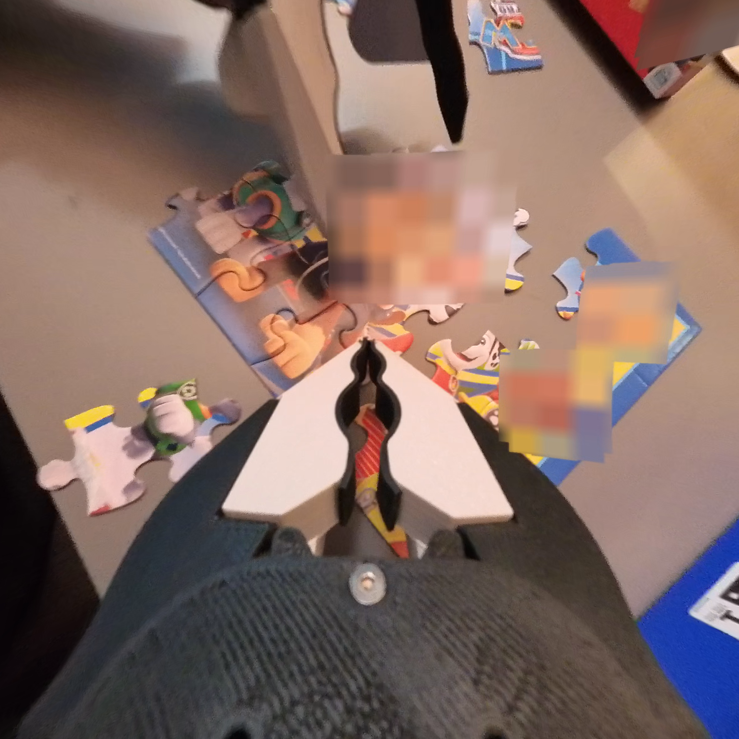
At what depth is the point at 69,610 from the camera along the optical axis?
0.195 meters

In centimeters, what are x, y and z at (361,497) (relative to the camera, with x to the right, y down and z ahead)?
(-0.4, 6.3, 15.4)

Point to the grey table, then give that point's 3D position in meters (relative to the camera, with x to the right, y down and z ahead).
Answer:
(80, 300), at (-0.142, -0.034, 0.152)

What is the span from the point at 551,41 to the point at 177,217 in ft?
0.942

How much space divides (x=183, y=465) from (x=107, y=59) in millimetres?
231

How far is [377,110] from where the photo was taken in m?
0.195

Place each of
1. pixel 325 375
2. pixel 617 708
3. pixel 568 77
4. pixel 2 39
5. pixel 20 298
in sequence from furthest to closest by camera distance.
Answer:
pixel 568 77 → pixel 2 39 → pixel 20 298 → pixel 325 375 → pixel 617 708

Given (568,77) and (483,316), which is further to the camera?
(568,77)

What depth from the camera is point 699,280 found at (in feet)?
0.671

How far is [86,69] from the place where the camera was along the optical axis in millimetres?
173

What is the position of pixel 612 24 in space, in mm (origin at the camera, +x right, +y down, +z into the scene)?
(167, -237, 213)

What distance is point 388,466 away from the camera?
0.074 metres

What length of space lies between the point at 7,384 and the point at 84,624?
170 mm

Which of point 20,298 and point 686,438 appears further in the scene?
point 686,438

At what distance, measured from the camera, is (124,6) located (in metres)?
0.183

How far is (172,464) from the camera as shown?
0.145 meters

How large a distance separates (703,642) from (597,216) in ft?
0.755

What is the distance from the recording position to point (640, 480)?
175mm
